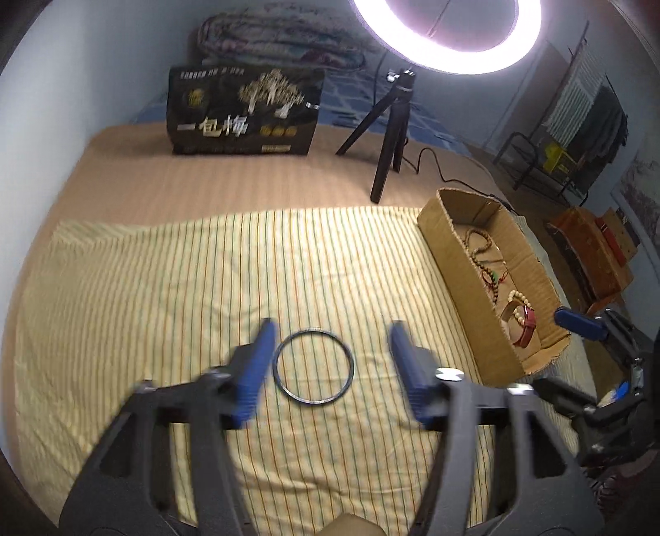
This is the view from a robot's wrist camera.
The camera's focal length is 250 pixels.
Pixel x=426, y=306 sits 0.270 m from the camera.
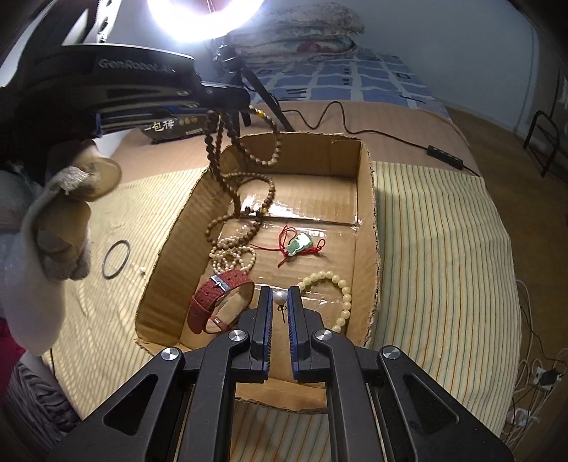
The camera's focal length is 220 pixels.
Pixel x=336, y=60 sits 0.741 m from the camera.
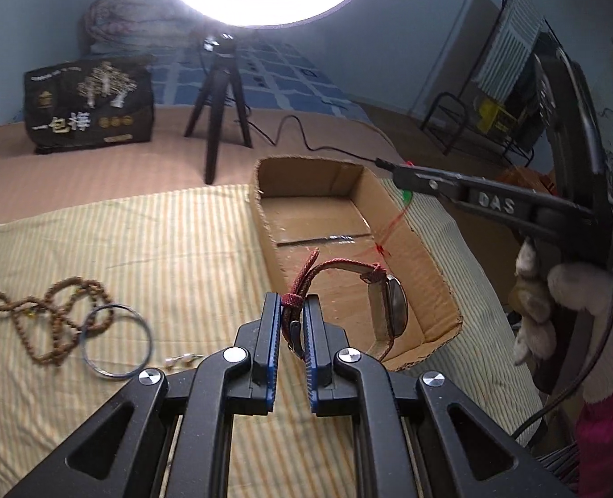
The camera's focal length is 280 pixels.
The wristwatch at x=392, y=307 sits 0.124 m from the camera.
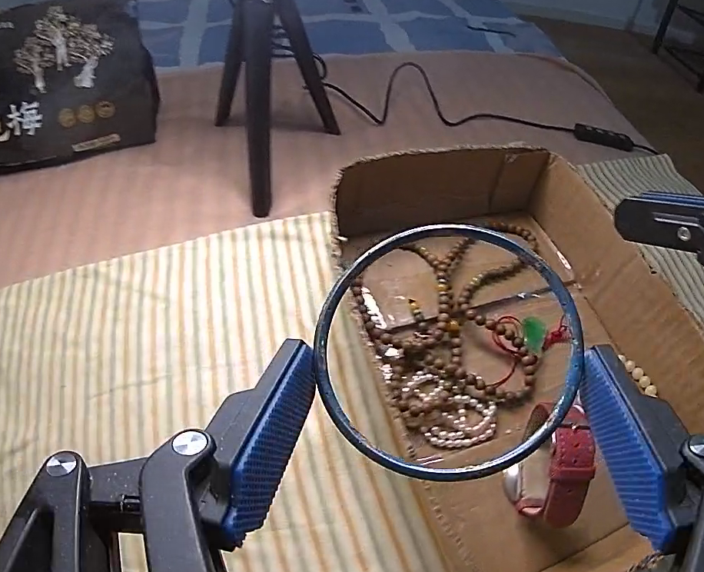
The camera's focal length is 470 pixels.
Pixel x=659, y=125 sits 1.124 m from the camera.
